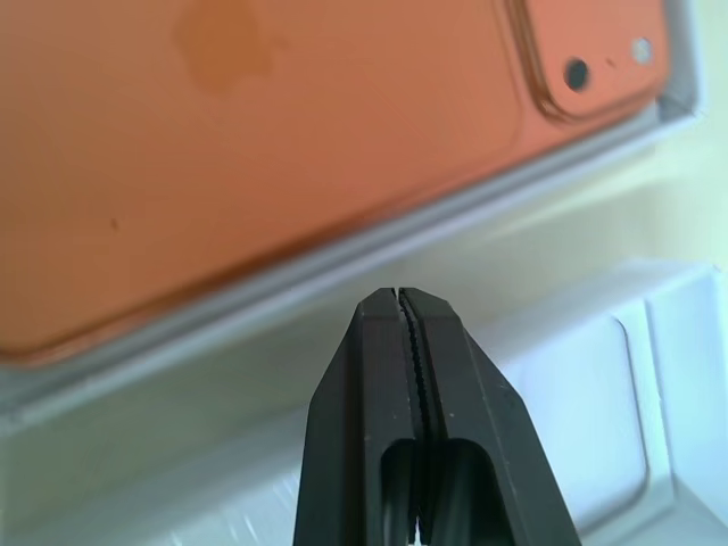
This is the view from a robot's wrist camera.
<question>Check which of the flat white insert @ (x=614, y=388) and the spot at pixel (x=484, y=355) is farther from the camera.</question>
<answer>the flat white insert @ (x=614, y=388)</answer>
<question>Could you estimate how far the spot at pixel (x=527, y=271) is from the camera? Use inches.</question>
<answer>~4.7 inches</answer>
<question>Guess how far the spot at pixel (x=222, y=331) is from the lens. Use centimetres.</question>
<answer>~9.2 centimetres</answer>
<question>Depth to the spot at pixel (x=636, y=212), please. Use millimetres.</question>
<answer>~129 millimetres</answer>
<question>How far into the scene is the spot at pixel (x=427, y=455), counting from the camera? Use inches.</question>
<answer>~2.4 inches</answer>
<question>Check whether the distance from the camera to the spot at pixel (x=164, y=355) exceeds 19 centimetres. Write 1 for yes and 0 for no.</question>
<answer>0</answer>
